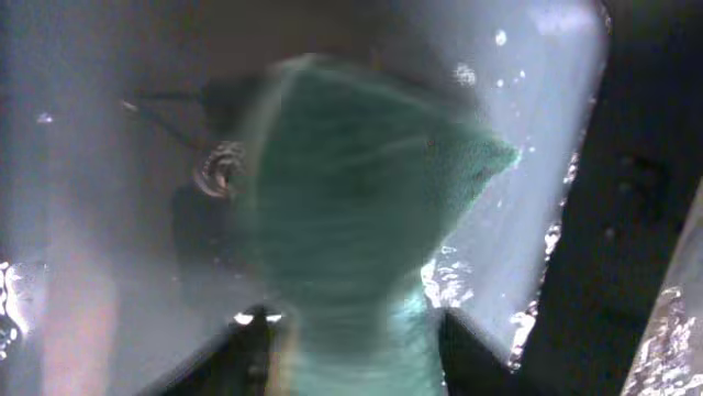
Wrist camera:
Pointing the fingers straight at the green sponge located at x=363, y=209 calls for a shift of 0 cm right and 2 cm up.
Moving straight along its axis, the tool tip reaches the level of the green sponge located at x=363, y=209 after 3 cm.
